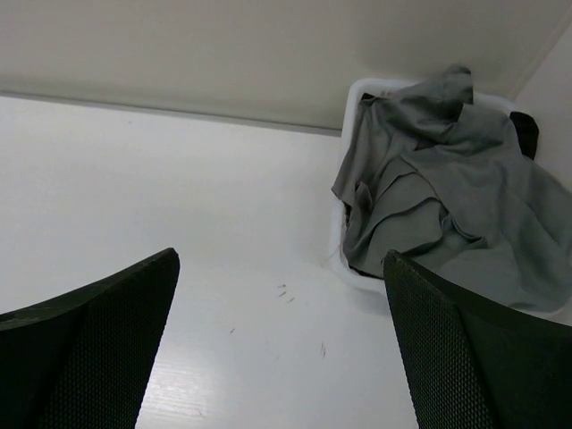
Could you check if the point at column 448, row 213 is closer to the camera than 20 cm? no
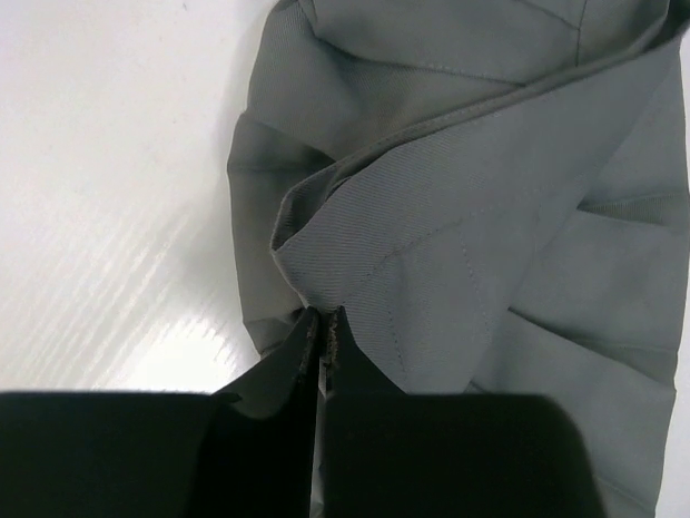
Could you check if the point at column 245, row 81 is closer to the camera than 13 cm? no
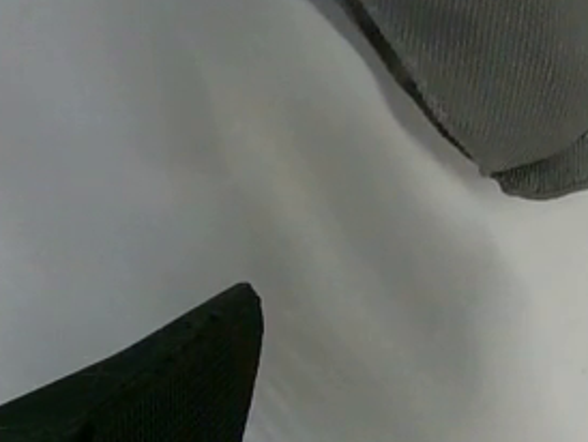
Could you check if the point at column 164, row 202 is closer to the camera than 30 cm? yes
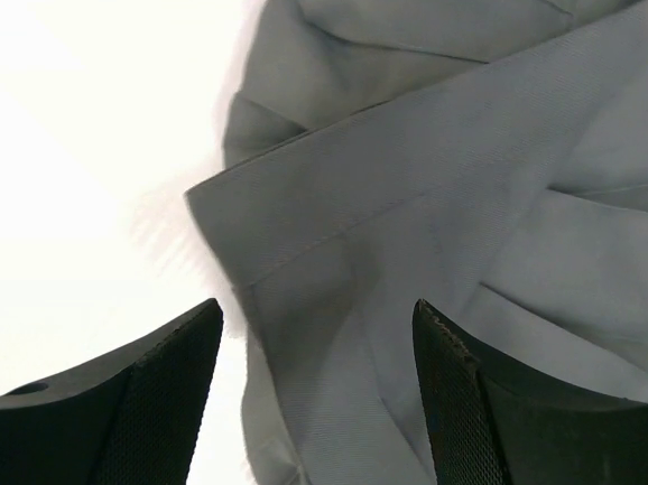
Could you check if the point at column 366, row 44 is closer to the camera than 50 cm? yes
